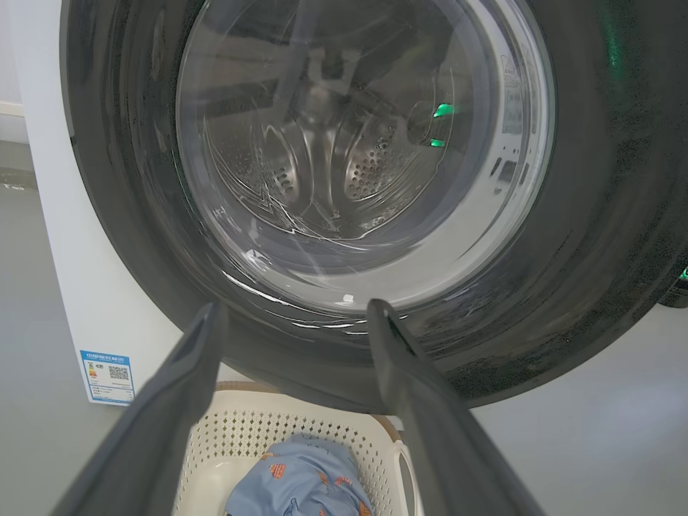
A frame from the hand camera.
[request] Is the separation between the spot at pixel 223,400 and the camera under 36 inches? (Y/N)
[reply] Y
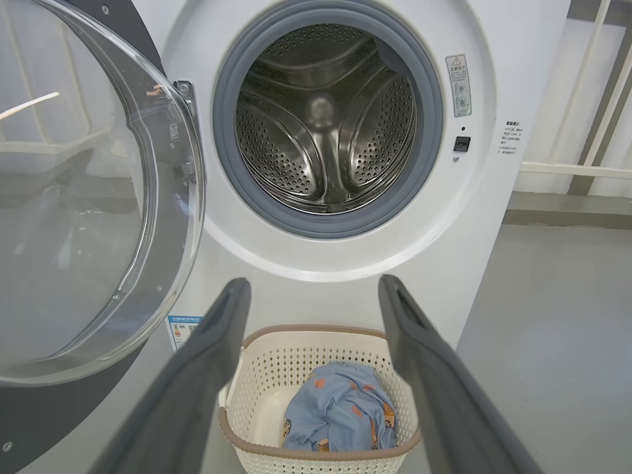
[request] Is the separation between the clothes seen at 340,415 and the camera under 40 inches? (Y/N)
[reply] Y
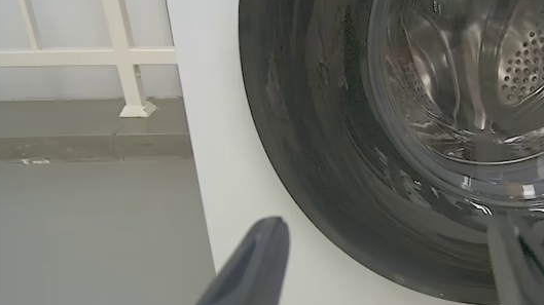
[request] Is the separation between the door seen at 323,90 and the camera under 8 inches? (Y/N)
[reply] N
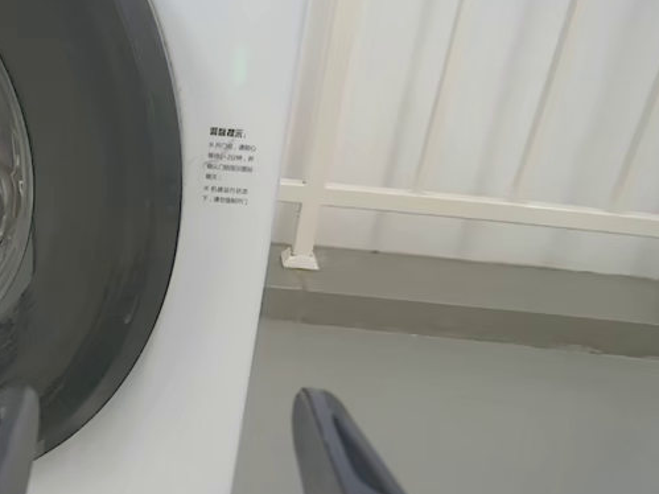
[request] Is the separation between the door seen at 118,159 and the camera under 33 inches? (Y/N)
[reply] Y
